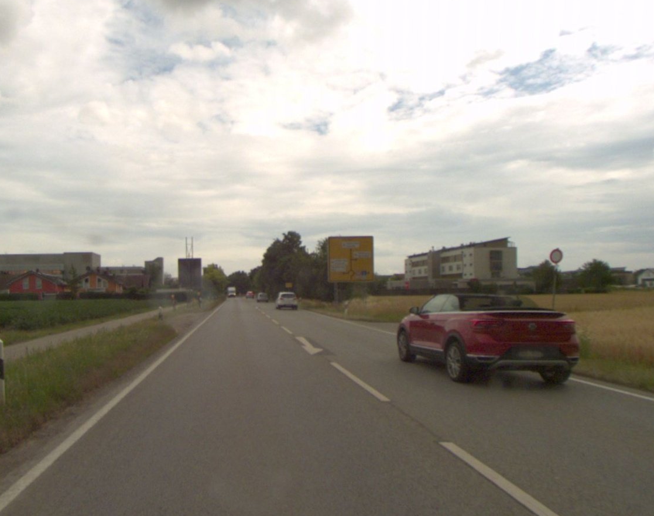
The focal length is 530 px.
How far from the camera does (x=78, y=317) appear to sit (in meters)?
29.9

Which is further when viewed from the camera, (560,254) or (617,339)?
(560,254)

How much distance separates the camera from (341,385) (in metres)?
9.19

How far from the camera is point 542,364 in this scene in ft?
22.8

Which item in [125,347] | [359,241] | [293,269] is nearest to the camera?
[125,347]

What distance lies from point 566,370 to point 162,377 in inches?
266

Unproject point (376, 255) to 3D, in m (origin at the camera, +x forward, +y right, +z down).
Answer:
(42.42, 3.38, -0.12)

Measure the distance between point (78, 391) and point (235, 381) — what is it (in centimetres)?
287

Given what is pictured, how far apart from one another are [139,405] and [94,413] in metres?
0.69

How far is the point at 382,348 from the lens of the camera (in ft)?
50.0

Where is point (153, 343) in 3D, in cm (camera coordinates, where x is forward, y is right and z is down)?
(1478, -514, 246)

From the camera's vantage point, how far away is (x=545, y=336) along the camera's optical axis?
7.06 metres

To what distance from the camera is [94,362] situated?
9.98m

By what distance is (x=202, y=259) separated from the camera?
1742 inches

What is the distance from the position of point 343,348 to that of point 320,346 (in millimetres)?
895

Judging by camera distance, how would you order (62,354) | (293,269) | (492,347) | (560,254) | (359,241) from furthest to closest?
(293,269) > (359,241) > (560,254) > (62,354) > (492,347)

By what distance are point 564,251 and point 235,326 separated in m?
13.9

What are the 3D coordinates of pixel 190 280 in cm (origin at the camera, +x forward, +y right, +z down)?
(4395, -1182, 188)

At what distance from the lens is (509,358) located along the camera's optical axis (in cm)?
731

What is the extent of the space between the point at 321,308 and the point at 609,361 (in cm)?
3723

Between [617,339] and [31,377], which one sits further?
[31,377]

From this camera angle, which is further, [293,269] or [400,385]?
[293,269]

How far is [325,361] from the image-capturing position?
39.9 feet
